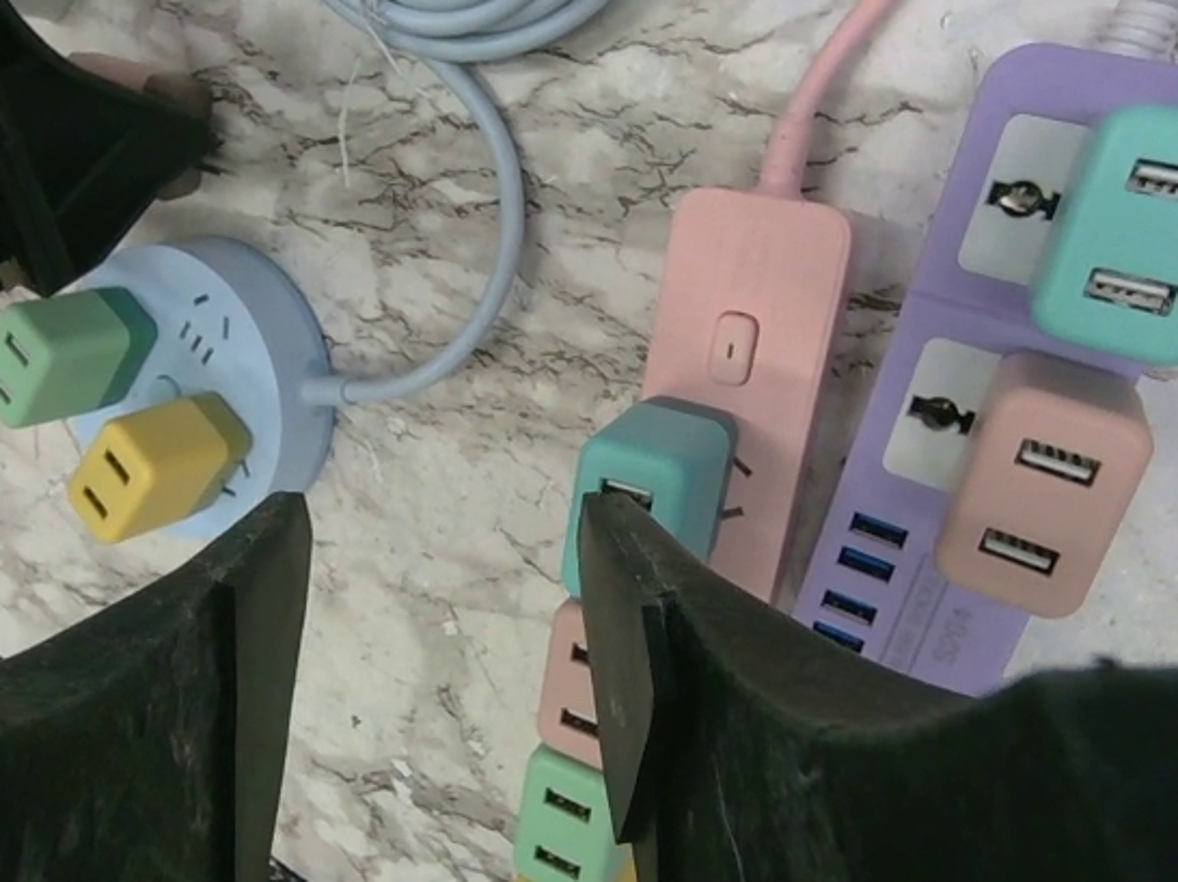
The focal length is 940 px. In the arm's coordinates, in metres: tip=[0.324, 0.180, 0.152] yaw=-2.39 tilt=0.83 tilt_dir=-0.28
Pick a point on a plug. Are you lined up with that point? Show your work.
Plug: pixel (1064, 445)
Where the gripper would land if lowered straight down: (617, 419)
Offset right in the image ≈ 0.086 m
Offset up in the image ≈ 0.007 m (as if seen from straight overhead; perspective puts the point's pixel below the landing spot)
Image right, in the arm's axes = (cos(yaw), sin(yaw)) = (cos(-2.39), sin(-2.39)) = (-0.731, -0.683)
Image up, in the arm's axes = (-sin(yaw), cos(yaw)) = (0.683, -0.731)
Move = offset right × image right + offset up × image up = 0.086 × (-0.731, -0.683) + 0.007 × (0.683, -0.731) = (-0.058, -0.064) m
New position = tip + move = (0.324, 0.180) + (-0.058, -0.064) = (0.266, 0.116) m
Length of the move = √((-0.058)² + (-0.064)²) = 0.086 m
Lined up (within 0.02 m)? 0.086 ≥ 0.02, so no
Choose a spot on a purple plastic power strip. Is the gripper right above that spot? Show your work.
Purple plastic power strip: pixel (943, 632)
Where the gripper would land if lowered straight down: (617, 419)
Offset right in the image ≈ 0.069 m
Offset up in the image ≈ -0.051 m
Image right, in the arm's axes = (cos(yaw), sin(yaw)) = (cos(-2.39), sin(-2.39)) = (-0.731, -0.683)
Image up, in the arm's axes = (-sin(yaw), cos(yaw)) = (0.683, -0.731)
Move = offset right × image right + offset up × image up = 0.069 × (-0.731, -0.683) + (-0.051) × (0.683, -0.731) = (-0.085, -0.010) m
New position = tip + move = (0.324, 0.180) + (-0.085, -0.010) = (0.239, 0.170) m
Length of the move = √((-0.085)² + (-0.010)²) = 0.086 m
Lined up (within 0.02 m)? 0.086 ≥ 0.02, so no
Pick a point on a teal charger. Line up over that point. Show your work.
Teal charger: pixel (1166, 203)
Where the gripper would land if lowered straight down: (617, 419)
Offset right in the image ≈ 0.097 m
Offset up in the image ≈ 0.048 m
Image right, in the arm's axes = (cos(yaw), sin(yaw)) = (cos(-2.39), sin(-2.39)) = (-0.731, -0.683)
Image up, in the arm's axes = (-sin(yaw), cos(yaw)) = (0.683, -0.731)
Move = offset right × image right + offset up × image up = 0.097 × (-0.731, -0.683) + 0.048 × (0.683, -0.731) = (-0.038, -0.101) m
New position = tip + move = (0.324, 0.180) + (-0.038, -0.101) = (0.286, 0.079) m
Length of the move = √((-0.038)² + (-0.101)²) = 0.108 m
Lined up before moving (within 0.02 m)? 0.108 ≥ 0.02, so no
